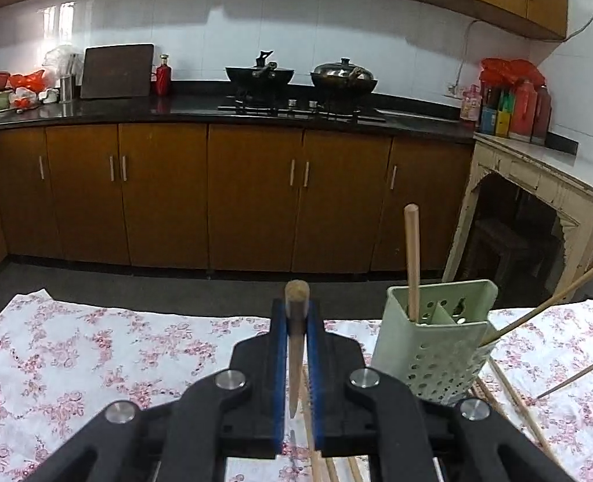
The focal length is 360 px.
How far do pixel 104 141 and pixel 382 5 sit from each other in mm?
1594

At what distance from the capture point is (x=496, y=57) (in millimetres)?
1787

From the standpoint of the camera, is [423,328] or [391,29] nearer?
[423,328]

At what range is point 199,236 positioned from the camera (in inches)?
60.18

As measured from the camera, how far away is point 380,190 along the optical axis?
1.516 metres

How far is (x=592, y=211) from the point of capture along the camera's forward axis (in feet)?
2.490

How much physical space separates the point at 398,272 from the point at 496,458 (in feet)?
5.874

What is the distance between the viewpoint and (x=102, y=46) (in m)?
1.552

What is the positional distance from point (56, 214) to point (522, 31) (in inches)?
110.36

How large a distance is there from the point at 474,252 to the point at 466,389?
1.230m

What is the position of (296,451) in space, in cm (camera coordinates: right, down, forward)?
(0.0, 20.7, 30.7)

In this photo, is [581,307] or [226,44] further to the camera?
[226,44]

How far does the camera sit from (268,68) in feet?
4.387

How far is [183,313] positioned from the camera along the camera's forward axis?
1.399 m

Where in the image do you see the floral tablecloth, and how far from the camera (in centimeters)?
(66, 367), 34.5 centimeters

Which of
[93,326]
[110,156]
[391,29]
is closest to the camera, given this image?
[93,326]

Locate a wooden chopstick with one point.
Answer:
[296, 294]

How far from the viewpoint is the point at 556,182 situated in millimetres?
910

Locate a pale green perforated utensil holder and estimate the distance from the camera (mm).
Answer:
(437, 349), 296 mm

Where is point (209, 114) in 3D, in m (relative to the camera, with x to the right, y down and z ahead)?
(-0.342, -0.492, 1.301)
